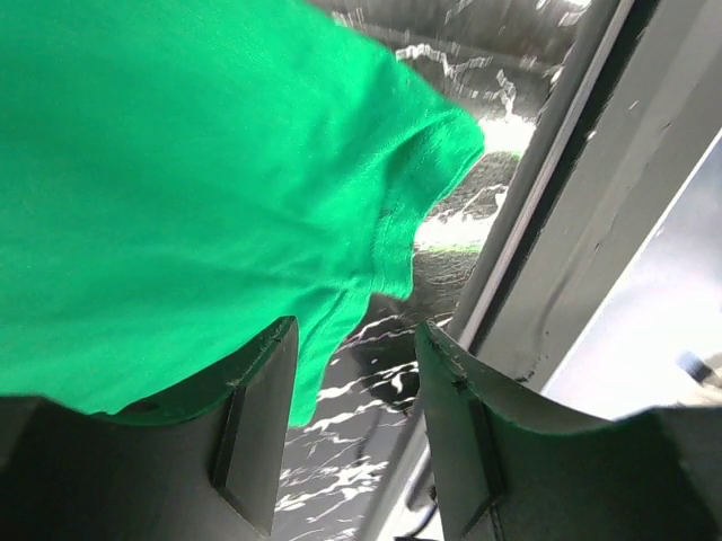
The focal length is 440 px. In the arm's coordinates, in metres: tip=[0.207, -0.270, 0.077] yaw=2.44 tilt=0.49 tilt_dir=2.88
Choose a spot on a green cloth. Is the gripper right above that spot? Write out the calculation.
Green cloth: pixel (223, 166)
Going straight down, the gripper lands at: (300, 245)
Offset right in the image ≈ -0.025 m
Offset up in the image ≈ 0.037 m
Image right, in the arm's axes = (cos(yaw), sin(yaw)) = (cos(2.44), sin(2.44)) = (-0.764, 0.645)
Image up, in the arm's axes = (-sin(yaw), cos(yaw)) = (-0.645, -0.764)
Move = offset right · image right + offset up · image up = -0.025 · (-0.764, 0.645) + 0.037 · (-0.645, -0.764) = (-0.005, -0.044) m
Goal = tip + move = (0.207, -0.270) + (-0.005, -0.044) = (0.202, -0.314) m
Length of the move = √((-0.005)² + (-0.044)²) = 0.044 m
Lined up (within 0.02 m)? 0.044 ≥ 0.02, so no
